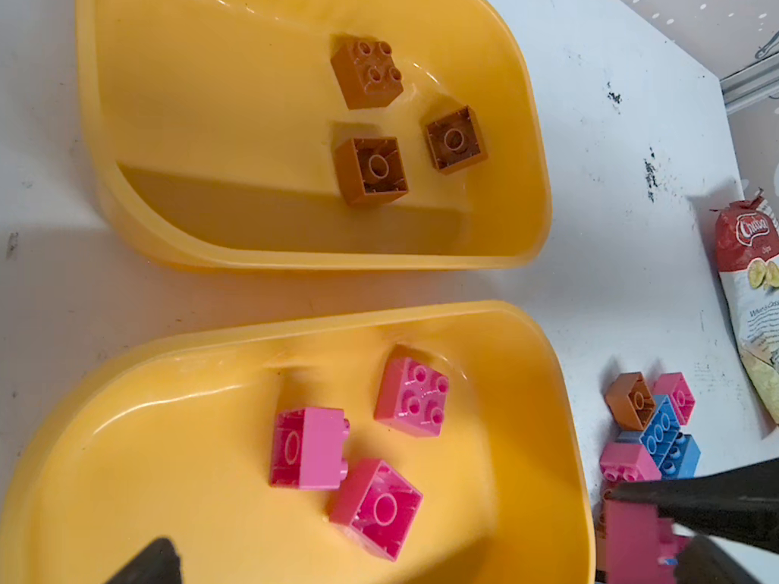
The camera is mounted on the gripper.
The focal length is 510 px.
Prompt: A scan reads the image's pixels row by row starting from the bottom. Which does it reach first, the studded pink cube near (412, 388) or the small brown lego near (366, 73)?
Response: The studded pink cube

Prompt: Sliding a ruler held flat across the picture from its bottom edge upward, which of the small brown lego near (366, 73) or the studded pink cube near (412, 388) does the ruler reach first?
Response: The studded pink cube

